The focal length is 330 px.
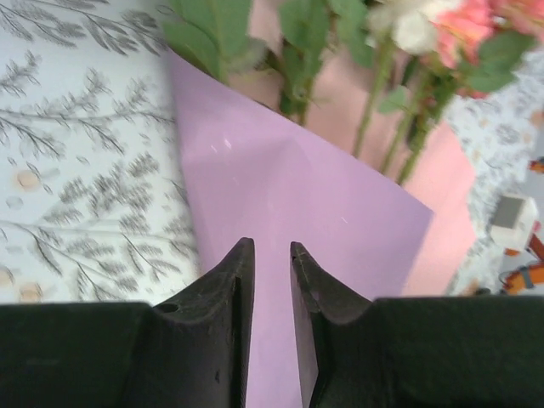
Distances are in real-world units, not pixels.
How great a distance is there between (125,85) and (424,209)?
0.248 m

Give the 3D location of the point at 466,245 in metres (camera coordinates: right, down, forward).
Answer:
(0.325, 0.067, 0.544)

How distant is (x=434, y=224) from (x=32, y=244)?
17.96 inches

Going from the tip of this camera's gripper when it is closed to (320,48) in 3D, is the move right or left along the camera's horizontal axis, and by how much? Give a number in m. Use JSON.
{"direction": "right", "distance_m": 0.033}

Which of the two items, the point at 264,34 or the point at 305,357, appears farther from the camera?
the point at 264,34

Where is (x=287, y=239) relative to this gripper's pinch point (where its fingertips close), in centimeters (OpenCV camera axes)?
(1.3, 0.7, 9.5)

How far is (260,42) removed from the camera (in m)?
0.230

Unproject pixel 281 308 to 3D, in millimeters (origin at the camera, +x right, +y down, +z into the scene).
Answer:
(10, 81, 258)

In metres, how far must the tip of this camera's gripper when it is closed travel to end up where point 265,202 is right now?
0.084

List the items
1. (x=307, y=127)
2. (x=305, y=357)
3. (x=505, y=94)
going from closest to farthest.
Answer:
(x=305, y=357)
(x=307, y=127)
(x=505, y=94)

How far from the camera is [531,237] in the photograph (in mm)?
690

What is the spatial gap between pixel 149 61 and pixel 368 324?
20.4cm

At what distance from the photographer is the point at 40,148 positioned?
0.576 feet

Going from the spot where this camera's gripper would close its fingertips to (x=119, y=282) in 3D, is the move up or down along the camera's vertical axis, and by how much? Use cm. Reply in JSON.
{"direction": "down", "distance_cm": 3.3}

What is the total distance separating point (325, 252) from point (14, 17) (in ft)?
0.759

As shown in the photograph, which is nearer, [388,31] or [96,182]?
[96,182]

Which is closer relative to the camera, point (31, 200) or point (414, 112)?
point (31, 200)

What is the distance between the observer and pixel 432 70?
30.4cm

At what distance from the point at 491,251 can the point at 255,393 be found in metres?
0.566

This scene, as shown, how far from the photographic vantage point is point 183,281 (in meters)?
0.247

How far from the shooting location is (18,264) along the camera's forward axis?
0.599 feet

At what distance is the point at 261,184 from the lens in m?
0.226

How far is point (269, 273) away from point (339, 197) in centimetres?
7.7

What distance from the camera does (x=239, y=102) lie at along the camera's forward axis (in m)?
0.206

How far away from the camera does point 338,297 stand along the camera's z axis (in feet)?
0.267

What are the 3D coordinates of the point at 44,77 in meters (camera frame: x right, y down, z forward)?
(-0.115, -0.065, 0.170)

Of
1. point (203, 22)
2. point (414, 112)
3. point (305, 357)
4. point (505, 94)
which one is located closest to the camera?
point (305, 357)
